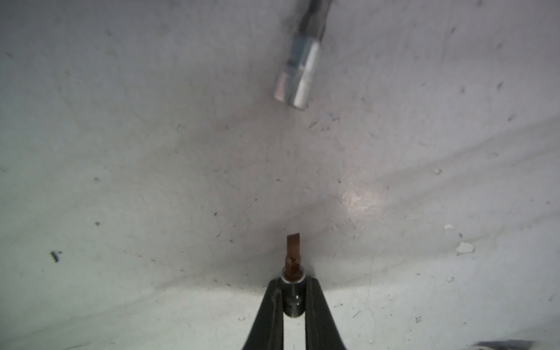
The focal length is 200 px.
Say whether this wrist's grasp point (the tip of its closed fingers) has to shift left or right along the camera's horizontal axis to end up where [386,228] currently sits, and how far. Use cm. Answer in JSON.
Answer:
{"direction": "right", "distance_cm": 4.1}

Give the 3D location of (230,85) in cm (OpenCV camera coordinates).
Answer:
(-1.7, -2.5, 5.9)

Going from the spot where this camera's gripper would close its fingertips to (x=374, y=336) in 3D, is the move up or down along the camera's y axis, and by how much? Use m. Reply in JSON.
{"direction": "down", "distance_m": 0.035}

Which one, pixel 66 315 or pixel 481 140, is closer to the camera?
pixel 481 140

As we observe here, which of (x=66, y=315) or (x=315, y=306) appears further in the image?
(x=66, y=315)

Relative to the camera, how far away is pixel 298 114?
62 millimetres

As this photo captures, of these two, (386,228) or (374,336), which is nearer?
(386,228)

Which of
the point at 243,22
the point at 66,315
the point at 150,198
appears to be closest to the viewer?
the point at 243,22

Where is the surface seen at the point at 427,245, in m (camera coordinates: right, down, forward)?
(0.061, 0.028, 0.085)

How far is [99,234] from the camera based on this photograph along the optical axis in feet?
0.258

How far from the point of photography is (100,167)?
0.068 m

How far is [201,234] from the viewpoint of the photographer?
8.0 centimetres

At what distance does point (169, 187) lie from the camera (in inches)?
2.81

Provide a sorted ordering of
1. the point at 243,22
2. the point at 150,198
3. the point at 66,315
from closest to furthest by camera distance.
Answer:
the point at 243,22
the point at 150,198
the point at 66,315

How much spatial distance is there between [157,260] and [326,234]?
0.074 m

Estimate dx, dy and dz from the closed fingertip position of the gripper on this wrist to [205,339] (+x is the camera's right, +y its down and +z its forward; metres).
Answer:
(-0.045, 0.035, 0.013)

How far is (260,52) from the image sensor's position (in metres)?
0.056

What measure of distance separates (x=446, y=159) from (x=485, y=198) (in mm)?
26

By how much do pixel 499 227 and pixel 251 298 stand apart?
0.372 feet

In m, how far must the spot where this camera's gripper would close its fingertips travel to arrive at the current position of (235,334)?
0.044

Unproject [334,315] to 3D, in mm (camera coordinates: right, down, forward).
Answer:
(26, 69, 103)

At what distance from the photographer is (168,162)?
6.8 centimetres

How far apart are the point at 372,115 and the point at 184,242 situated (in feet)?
0.278

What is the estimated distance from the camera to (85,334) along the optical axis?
103mm

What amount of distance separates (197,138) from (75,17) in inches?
1.58

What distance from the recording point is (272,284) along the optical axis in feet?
0.293

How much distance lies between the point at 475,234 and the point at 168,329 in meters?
0.154
